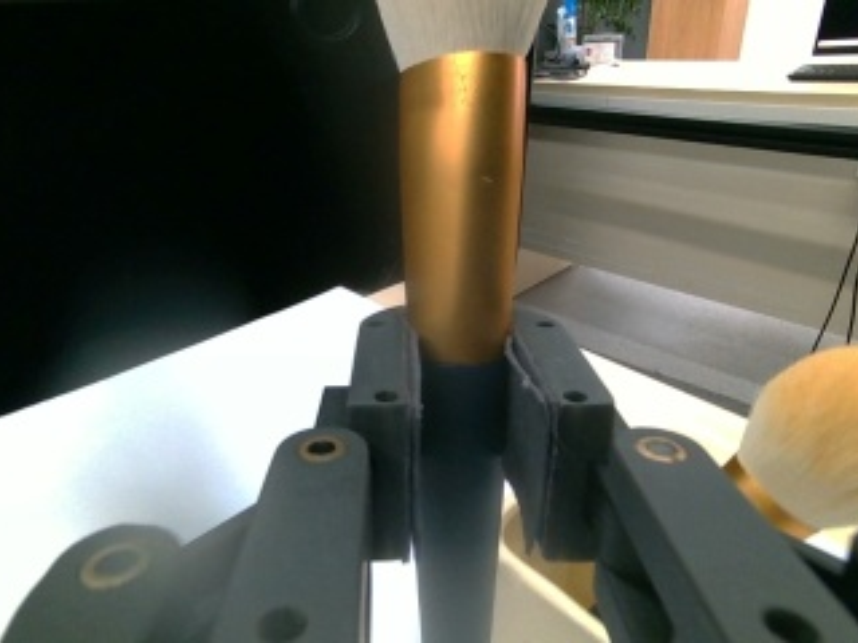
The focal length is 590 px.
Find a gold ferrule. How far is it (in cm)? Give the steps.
Position in the image: (465, 87)
Opposite edges: (463, 54), (463, 363)
Apparent span = 363 - 54 = 309 px
Physical span ≈ 4.2 cm
Depth = focal length * physical span / apparent span = 590 * 4.2 / 309 = 8.0 cm
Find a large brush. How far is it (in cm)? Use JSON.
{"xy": [457, 38], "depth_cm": 7.6}
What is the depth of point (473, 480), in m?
0.091
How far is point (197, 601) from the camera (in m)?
0.057
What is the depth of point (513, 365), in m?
0.086
